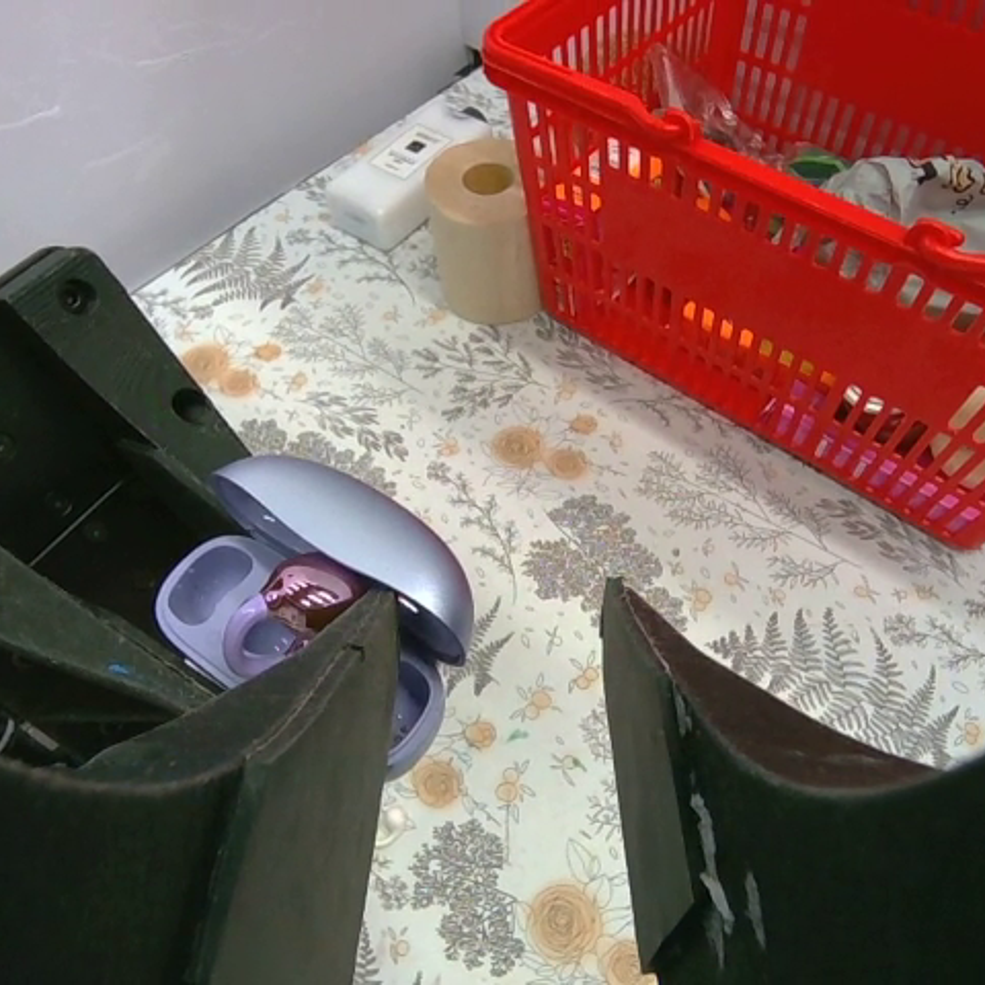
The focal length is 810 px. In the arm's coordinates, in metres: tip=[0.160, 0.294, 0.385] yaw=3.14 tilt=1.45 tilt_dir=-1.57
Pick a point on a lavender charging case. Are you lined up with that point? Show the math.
Lavender charging case: pixel (294, 503)
Going straight down, the gripper lands at: (538, 890)
Gap right in the picture ~ -0.041 m
Gap up in the picture ~ 0.023 m
Picture right, in the arm's axes = (cos(yaw), sin(yaw)) = (cos(3.14), sin(3.14)) = (-1.000, 0.002)
Picture up, in the arm's axes = (-sin(yaw), cos(yaw)) = (-0.002, -1.000)
Move = gap right * picture right + gap up * picture up = -0.041 * (-1.000, 0.002) + 0.023 * (-0.002, -1.000) = (0.041, -0.023) m
Target = tip + move = (0.160, 0.294) + (0.041, -0.023) = (0.201, 0.271) m
Distance to move = sqrt(0.041**2 + (-0.023)**2) = 0.047 m
Lined up (within 0.02 m)? 0.047 >= 0.02, so no
